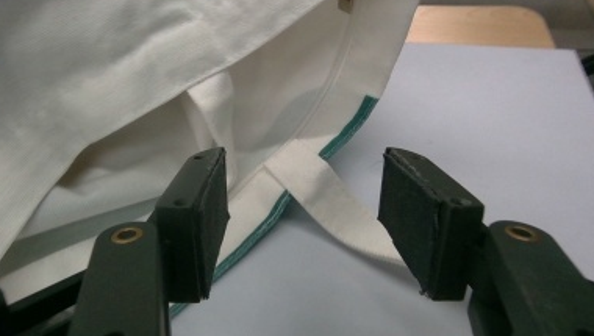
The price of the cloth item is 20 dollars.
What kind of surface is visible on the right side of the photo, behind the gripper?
A plain, pale tabletop
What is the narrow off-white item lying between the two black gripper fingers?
A fabric strap
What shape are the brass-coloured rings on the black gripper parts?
Round
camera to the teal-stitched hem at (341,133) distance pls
17.7 cm
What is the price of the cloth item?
20 dollars
